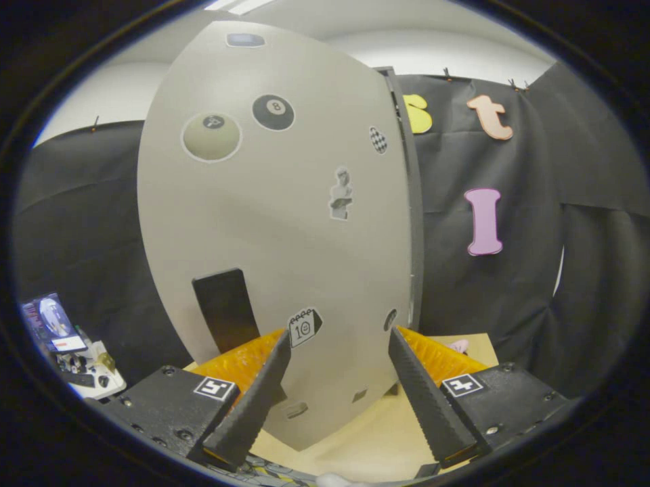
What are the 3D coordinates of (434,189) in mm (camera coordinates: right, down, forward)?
(451, -265, 821)

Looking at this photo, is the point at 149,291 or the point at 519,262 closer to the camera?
the point at 519,262

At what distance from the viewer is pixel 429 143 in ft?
2.600

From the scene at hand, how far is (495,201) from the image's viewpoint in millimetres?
700

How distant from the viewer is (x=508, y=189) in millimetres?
665

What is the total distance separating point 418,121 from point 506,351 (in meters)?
1.396

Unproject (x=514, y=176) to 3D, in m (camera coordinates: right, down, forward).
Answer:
(0.789, -0.340, 0.636)

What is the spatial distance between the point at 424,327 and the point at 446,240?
1.622 feet

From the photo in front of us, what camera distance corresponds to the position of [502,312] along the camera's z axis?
74.2 centimetres

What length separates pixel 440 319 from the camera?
89.2 centimetres

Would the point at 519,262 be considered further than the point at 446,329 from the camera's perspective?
No

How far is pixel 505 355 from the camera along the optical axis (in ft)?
2.403

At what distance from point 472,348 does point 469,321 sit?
20.6 centimetres

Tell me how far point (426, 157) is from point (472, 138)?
249 mm

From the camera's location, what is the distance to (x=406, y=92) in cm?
78.0

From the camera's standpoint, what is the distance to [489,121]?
2.065ft
